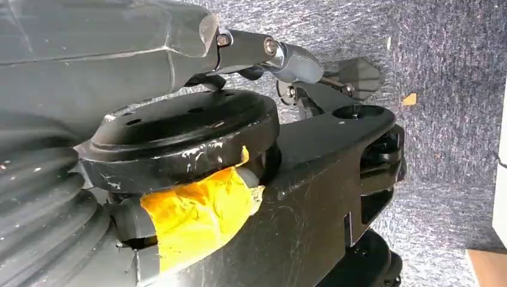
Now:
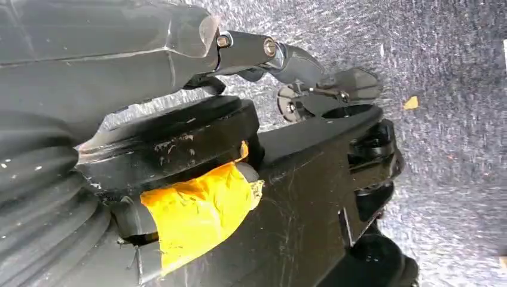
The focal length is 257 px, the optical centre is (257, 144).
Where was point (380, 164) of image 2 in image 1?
[387, 170]
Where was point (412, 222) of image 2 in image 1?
[392, 212]
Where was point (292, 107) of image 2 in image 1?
[292, 91]
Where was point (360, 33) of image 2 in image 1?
[370, 22]
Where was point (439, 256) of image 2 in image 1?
[412, 244]
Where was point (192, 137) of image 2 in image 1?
[221, 144]
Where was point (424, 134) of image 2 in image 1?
[417, 131]
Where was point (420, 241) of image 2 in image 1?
[397, 230]
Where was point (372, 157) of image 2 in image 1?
[380, 162]
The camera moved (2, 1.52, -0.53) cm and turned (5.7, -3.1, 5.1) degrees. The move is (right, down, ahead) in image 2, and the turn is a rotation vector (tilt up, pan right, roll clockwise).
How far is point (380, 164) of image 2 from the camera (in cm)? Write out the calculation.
Same point in image 1: (387, 170)
Lens distortion: small
Without the rotation = (387, 170) rotated by (-5.7, 3.1, -5.1) degrees = (410, 184)
Disparity in x = 410 - 380 = 30 px
Pixels from centre = 410 - 257 = 153 px
Depth = (focal length * move right - pixels from centre * move ahead) / disparity = (257 * 2 - 153 * (-0.53)) / 30 = (514 - (-81.09)) / 30 = 595.09 / 30 = 19.8 cm
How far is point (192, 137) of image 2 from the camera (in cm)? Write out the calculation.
Same point in image 1: (221, 144)
Lens distortion: small
Without the rotation = (221, 144) rotated by (-5.7, 3.1, -5.1) degrees = (236, 172)
Disparity in x = 236 - 192 = 44 px
Pixels from centre = 236 - 257 = -21 px
Depth = (focal length * move right - pixels from centre * move ahead) / disparity = (257 * 2 - (-21) * (-0.53)) / 44 = (514 - 11.13) / 44 = 502.87 / 44 = 11.4 cm
